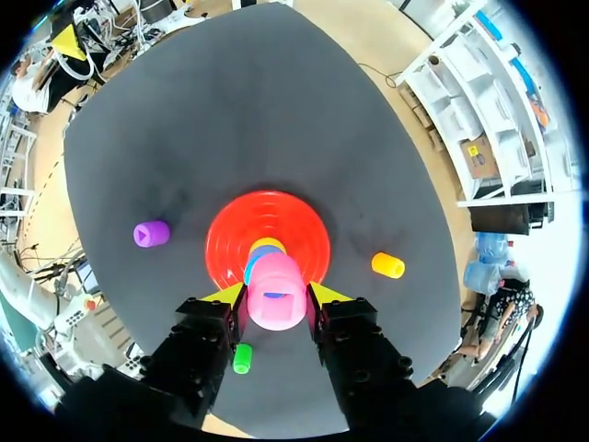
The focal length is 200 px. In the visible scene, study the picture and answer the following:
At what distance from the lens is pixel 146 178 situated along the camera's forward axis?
0.25m

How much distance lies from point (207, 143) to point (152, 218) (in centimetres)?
14.4

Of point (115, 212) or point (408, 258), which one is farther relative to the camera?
point (408, 258)

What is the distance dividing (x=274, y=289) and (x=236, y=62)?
0.36m

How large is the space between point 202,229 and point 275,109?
8.38 inches

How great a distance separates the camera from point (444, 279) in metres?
0.31

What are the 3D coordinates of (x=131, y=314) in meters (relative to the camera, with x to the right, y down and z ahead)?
(-0.284, 0.186, 0.244)

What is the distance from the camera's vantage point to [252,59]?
26.7cm

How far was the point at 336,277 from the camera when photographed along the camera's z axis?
282 mm

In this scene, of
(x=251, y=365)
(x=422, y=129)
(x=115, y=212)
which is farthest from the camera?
(x=422, y=129)

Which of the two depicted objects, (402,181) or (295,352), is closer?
(295,352)

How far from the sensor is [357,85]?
288 millimetres

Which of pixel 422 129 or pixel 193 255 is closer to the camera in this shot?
pixel 193 255

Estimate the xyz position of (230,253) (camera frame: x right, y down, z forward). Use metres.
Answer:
(-0.068, 0.050, 0.241)

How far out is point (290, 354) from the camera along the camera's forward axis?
0.898 ft

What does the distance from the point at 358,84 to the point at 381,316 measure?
0.44 meters

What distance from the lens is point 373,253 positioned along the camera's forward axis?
289mm

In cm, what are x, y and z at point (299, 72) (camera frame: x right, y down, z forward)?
(2.9, -25.2, 27.6)

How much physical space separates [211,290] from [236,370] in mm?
131

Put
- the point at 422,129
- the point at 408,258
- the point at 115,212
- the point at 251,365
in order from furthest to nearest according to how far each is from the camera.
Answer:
the point at 422,129
the point at 408,258
the point at 251,365
the point at 115,212

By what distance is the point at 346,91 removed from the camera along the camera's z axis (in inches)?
11.22

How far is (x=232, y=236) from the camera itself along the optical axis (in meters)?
0.24

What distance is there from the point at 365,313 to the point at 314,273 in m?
0.18
